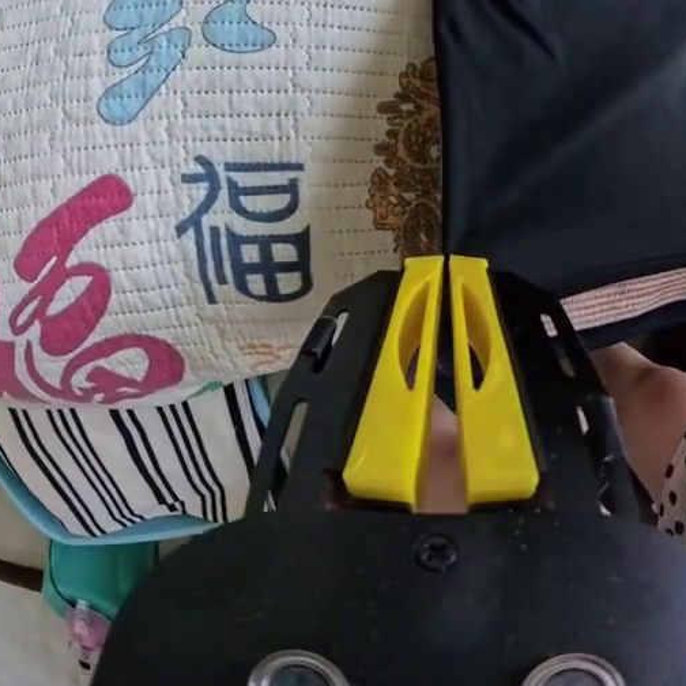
Seen from the camera, of pixel (229, 481) and pixel (112, 207) the further one is pixel (229, 481).
Pixel (674, 218) and pixel (217, 48) differ in depth, and the closer of them is pixel (217, 48).
The estimated depth of pixel (238, 236) from the camera is 197 mm.
Pixel (123, 196) has a depth from the camera of 176 mm.
Pixel (535, 53) has a depth from the camera of 166 mm.
